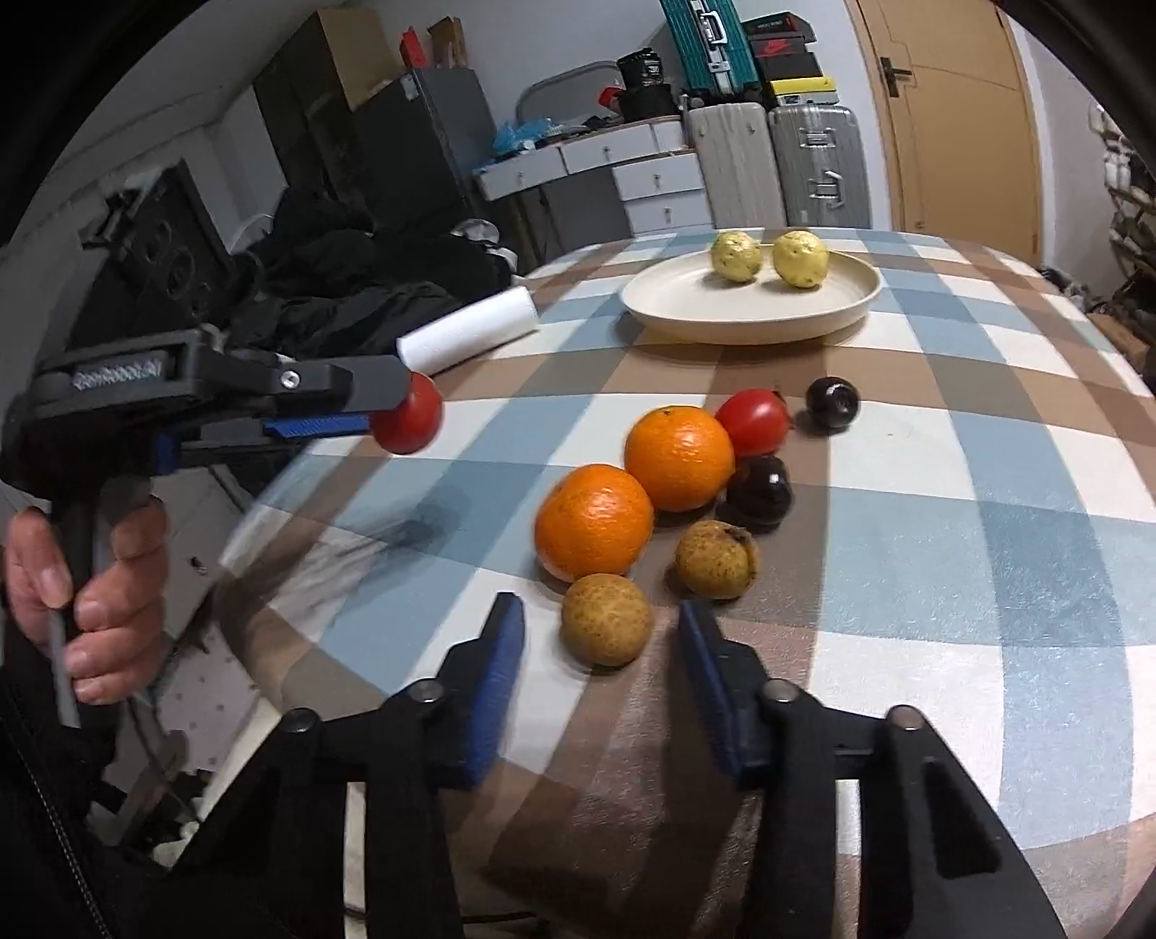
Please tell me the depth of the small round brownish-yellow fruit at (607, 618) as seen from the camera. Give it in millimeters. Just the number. 125
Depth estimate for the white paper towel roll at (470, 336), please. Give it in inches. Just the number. 14.6
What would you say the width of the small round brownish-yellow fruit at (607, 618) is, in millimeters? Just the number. 28
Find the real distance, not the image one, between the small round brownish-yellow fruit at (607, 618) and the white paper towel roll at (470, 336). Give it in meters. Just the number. 0.329
